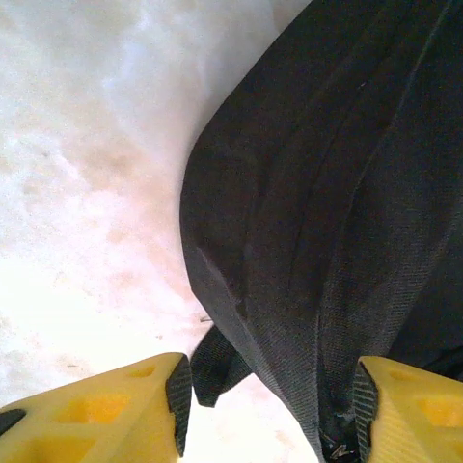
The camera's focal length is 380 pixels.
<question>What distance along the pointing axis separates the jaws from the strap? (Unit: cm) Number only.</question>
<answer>10.2</answer>
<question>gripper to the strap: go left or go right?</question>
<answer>left</answer>
